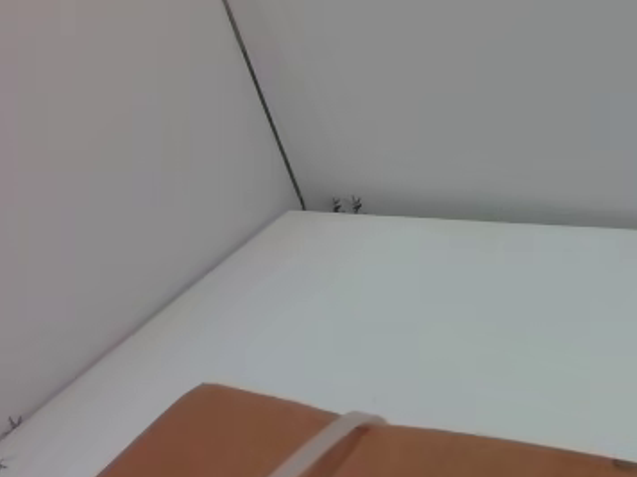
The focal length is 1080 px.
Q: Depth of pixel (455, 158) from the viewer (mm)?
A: Roughly 905 mm from the viewpoint.
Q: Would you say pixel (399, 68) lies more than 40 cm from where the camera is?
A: Yep.
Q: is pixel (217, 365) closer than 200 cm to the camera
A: Yep.
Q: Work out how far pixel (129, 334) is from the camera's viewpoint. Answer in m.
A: It's 0.949 m away.
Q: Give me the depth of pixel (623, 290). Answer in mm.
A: Roughly 712 mm.
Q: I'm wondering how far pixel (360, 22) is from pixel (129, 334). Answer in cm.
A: I get 33.2 cm.
